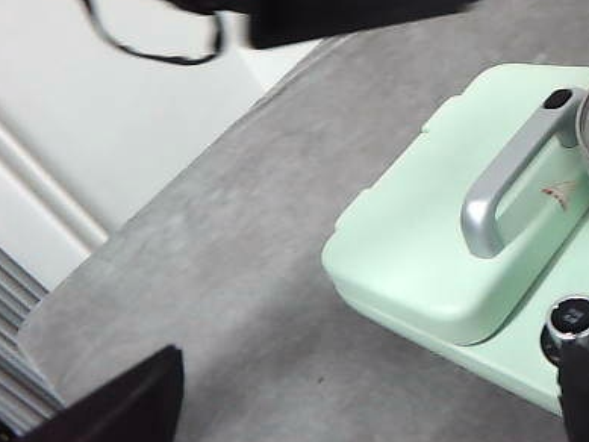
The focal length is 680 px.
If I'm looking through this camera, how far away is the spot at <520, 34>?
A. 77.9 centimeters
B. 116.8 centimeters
A. 77.9 centimeters
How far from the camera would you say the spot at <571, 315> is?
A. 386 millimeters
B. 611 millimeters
A. 386 millimeters
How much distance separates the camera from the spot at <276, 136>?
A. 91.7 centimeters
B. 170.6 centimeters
A. 91.7 centimeters
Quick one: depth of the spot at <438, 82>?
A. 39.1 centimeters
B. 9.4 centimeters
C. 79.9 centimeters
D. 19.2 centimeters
C. 79.9 centimeters
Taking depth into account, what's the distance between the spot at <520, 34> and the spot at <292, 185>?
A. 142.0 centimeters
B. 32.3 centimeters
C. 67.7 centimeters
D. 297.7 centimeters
B. 32.3 centimeters
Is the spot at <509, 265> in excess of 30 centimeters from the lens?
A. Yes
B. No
A. Yes
